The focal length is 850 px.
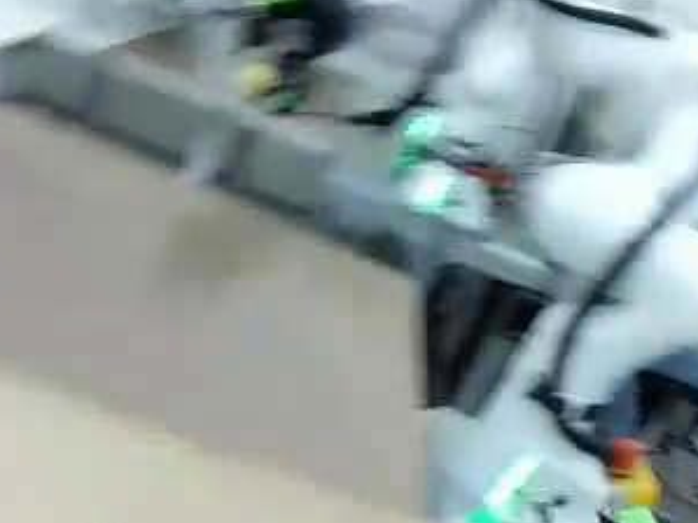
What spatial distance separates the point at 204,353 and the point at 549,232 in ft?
1.278

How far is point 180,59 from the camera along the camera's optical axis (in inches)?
80.09

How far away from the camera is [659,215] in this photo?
0.811 meters

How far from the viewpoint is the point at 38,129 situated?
3.297 feet

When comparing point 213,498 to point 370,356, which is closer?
point 213,498

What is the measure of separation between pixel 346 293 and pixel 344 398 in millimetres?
227

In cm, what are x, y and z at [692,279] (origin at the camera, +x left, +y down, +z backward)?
(-34.3, 1.3, -80.0)

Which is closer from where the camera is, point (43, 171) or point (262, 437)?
point (262, 437)

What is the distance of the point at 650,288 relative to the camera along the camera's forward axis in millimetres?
815

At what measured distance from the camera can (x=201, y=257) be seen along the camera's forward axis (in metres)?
0.888

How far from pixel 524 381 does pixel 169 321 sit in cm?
41.7

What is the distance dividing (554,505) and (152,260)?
52.5 centimetres

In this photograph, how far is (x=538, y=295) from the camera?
76.73 inches

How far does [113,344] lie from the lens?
0.666m

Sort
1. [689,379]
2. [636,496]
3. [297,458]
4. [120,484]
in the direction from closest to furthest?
[120,484] → [297,458] → [636,496] → [689,379]

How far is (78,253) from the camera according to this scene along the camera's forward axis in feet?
2.540

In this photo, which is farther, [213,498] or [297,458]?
[297,458]

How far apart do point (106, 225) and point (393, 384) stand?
0.336 m

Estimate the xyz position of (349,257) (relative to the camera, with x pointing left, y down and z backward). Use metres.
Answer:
(0.000, -0.005, -1.075)

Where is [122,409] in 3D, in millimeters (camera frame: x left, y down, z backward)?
(166, 108, -600)

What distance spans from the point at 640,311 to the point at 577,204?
12.8 cm

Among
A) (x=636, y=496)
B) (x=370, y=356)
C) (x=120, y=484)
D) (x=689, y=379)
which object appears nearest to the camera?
(x=120, y=484)

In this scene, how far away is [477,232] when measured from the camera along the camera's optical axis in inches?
76.48
